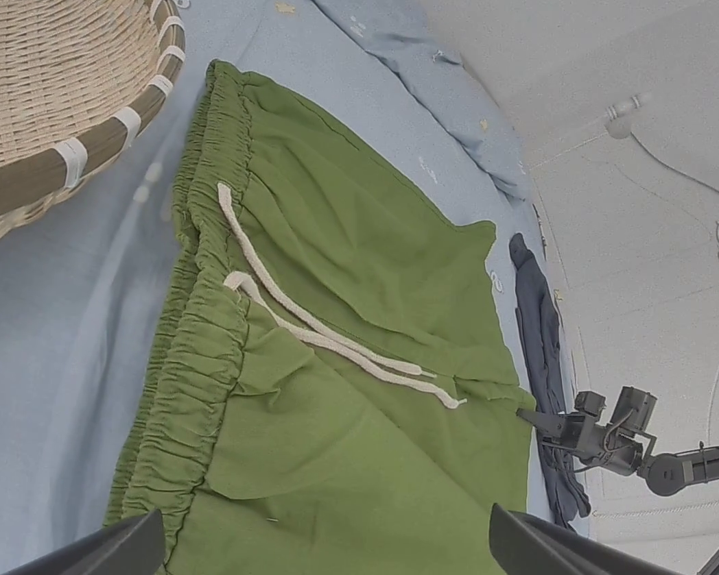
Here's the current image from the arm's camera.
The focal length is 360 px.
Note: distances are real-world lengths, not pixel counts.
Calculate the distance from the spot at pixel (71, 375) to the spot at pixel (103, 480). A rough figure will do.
~49 millimeters.

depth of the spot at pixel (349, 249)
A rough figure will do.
~252 millimeters.

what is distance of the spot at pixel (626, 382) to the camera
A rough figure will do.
~821 millimeters.

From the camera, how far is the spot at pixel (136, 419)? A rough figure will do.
~134 millimeters.

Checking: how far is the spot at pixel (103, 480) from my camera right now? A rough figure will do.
~116 millimeters.

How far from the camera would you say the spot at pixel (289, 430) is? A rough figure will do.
~147 millimeters.

